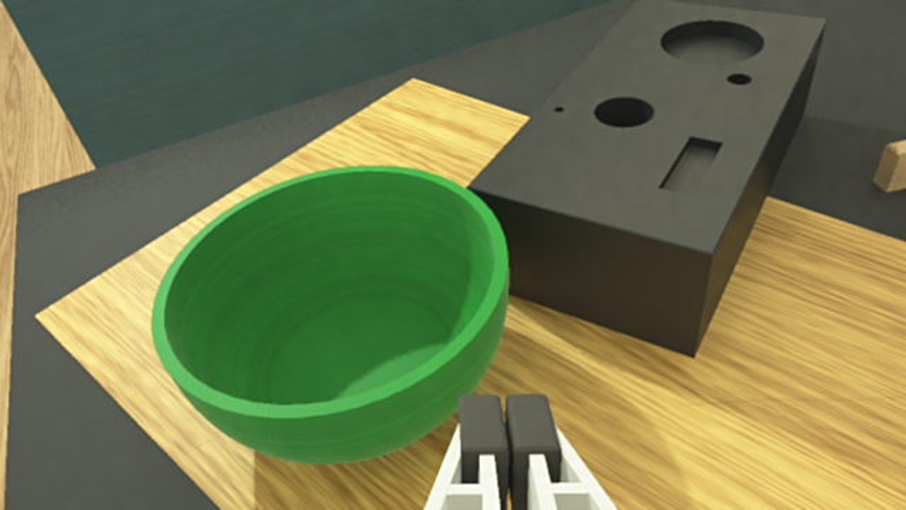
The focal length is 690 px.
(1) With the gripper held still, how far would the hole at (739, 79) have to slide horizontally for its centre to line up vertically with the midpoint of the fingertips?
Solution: 8.7 in
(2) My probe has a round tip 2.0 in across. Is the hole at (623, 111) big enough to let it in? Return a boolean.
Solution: false
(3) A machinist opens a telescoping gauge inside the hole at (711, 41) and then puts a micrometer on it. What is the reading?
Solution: 1.8 in
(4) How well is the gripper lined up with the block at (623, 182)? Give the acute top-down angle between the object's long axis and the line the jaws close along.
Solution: 58 deg
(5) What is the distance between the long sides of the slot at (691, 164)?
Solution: 0.5 in
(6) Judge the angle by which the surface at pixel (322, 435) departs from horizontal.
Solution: 87 deg
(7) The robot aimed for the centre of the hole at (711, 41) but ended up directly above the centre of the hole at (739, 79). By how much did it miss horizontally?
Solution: 1.5 in
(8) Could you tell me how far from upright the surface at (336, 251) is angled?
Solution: 27 deg
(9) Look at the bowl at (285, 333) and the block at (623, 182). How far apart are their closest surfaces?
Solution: 0.2 in
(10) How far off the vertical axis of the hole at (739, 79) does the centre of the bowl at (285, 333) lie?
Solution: 7.6 in
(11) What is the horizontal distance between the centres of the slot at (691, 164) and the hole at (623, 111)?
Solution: 1.7 in
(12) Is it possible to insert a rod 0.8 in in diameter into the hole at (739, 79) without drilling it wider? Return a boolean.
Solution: false
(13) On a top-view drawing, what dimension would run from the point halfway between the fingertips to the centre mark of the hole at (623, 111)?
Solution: 7.3 in
